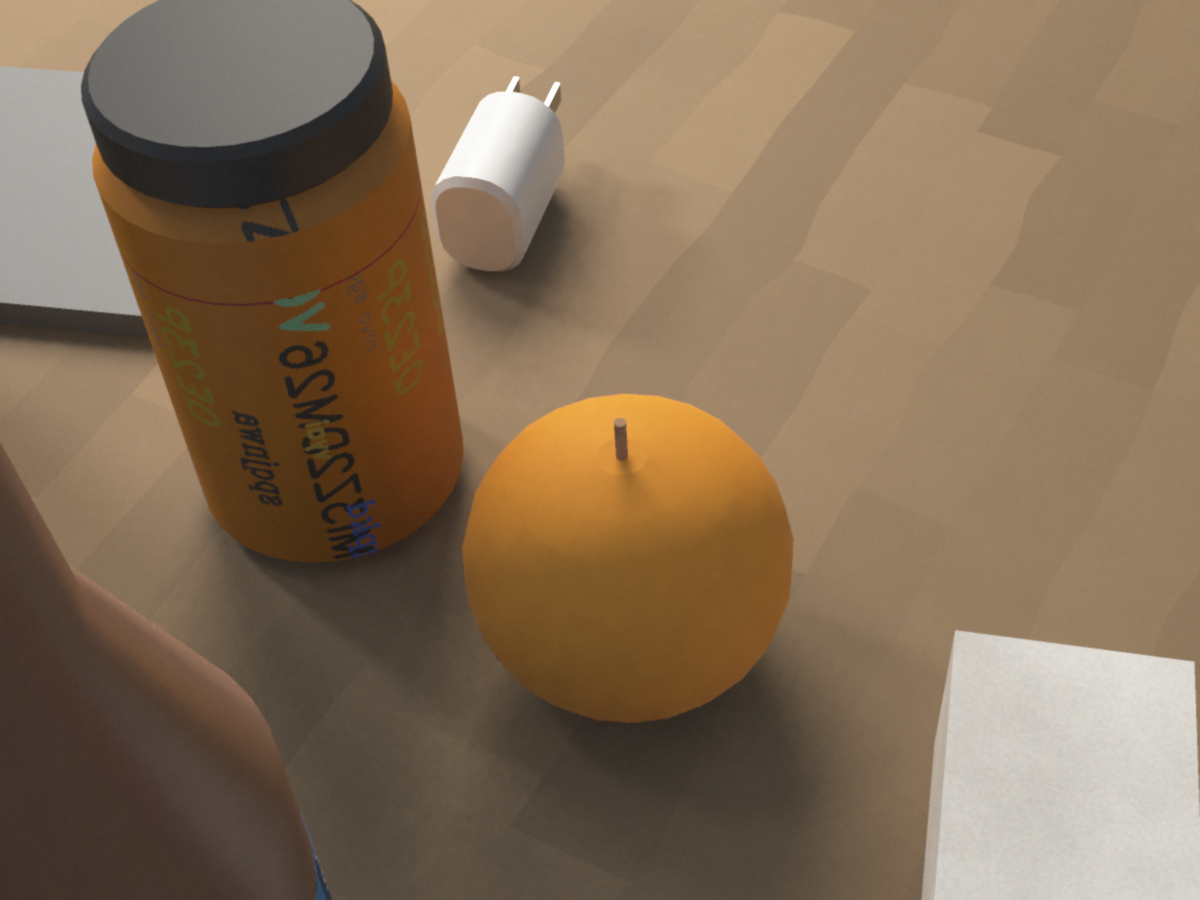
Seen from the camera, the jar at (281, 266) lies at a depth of 33.7 cm.
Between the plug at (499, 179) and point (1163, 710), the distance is 22.6 cm.
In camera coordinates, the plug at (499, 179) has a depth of 45.7 cm.
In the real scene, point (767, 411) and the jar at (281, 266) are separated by 15.1 cm, point to point.
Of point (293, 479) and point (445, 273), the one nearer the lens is point (293, 479).
